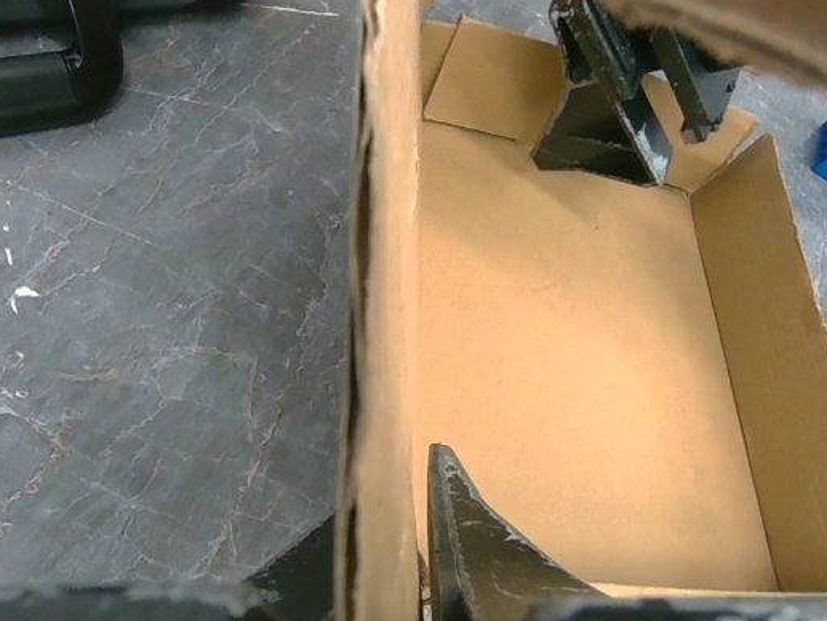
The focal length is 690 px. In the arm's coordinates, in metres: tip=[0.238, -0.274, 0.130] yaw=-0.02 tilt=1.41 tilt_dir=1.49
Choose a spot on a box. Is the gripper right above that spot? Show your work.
Box: pixel (592, 340)
Going straight down, the gripper lands at: (315, 584)
Offset right in the image ≈ 0.129 m
Offset up in the image ≈ 0.126 m
Image right, in the arm's axes = (cos(yaw), sin(yaw)) = (cos(-0.02), sin(-0.02)) = (1.000, -0.020)
Image up, in the arm's axes = (-sin(yaw), cos(yaw)) = (0.020, 1.000)
Move = offset right * image right + offset up * image up = 0.129 * (1.000, -0.020) + 0.126 * (0.020, 1.000) = (0.132, 0.123) m
Target = tip + move = (0.238, -0.274) + (0.132, 0.123) = (0.370, -0.151) m
Length of the move = sqrt(0.132^2 + 0.123^2) = 0.180 m
Lined up (within 0.02 m)? 0.180 >= 0.02, so no
